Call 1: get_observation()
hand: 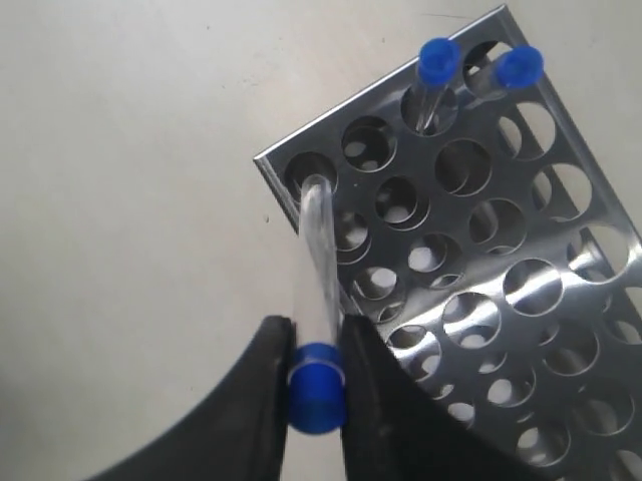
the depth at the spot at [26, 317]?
28.9 centimetres.

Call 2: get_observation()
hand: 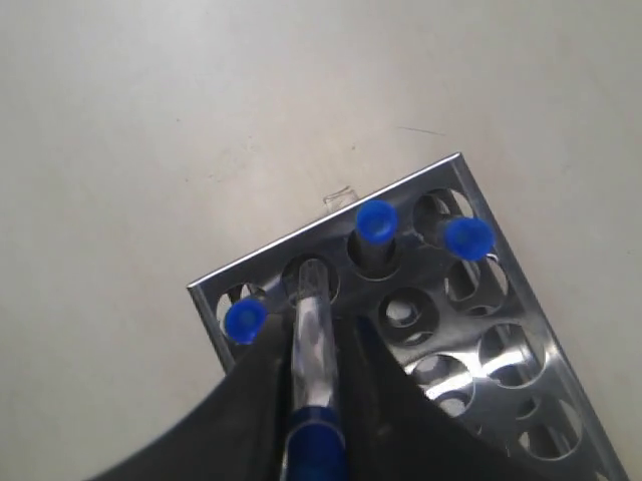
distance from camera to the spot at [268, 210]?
26.4 centimetres.

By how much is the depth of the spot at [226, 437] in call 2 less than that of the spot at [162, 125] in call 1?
21.1 centimetres.

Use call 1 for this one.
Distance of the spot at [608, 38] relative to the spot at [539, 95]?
11.9 centimetres.

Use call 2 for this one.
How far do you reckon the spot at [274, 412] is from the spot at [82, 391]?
23.2 centimetres.

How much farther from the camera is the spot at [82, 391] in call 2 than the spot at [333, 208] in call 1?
7.8 centimetres.

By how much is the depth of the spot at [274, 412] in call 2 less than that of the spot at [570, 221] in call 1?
10.5 centimetres.

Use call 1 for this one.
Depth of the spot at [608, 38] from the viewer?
26.1 centimetres.

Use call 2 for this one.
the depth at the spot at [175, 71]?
27.2 centimetres.

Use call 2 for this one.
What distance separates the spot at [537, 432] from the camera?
16.8 centimetres.

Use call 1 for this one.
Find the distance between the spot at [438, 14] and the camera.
26.7 centimetres.

